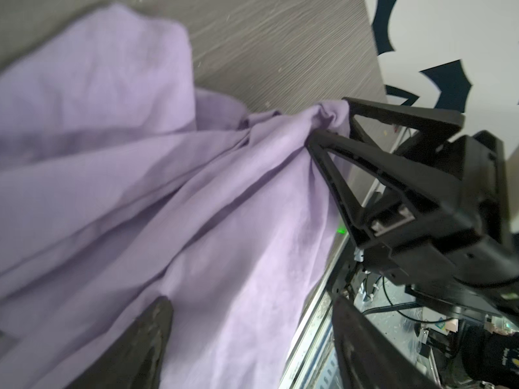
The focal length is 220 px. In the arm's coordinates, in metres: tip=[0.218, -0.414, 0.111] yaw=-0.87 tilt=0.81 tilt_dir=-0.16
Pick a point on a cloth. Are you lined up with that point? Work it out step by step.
Cloth: at (216, 201)
Where the gripper would land if lowered vertically: (232, 302)
Error right in the picture ≈ 0.001 m
Error up in the picture ≈ 0.043 m
Picture right, in the arm's axes = (cos(yaw), sin(yaw)) = (cos(-0.87), sin(-0.87)) = (0.645, -0.764)
Picture up, in the arm's axes = (-sin(yaw), cos(yaw)) = (0.764, 0.645)
Move = error right × picture right + error up × picture up = 0.001 × (0.645, -0.764) + 0.043 × (0.764, 0.645) = (0.033, 0.027) m
Target = tip + move = (0.218, -0.414) + (0.033, 0.027) = (0.251, -0.387) m
Length of the move = √(0.033² + 0.027²) = 0.043 m
Lined up (within 0.02 m)? 0.043 ≥ 0.02, so no
